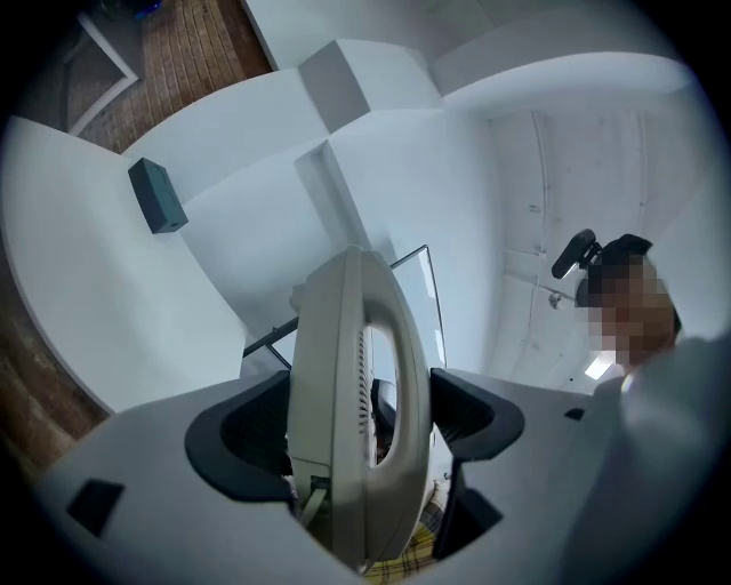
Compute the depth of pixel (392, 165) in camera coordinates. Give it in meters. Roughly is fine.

That's 0.40 m.

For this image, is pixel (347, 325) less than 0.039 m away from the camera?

no

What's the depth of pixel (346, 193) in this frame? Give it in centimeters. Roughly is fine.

Its depth is about 42 cm.

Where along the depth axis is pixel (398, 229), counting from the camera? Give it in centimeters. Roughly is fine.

Somewhere near 54 cm.

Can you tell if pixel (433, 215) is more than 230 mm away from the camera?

yes

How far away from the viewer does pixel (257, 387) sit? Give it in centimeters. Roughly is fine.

Around 7 cm.

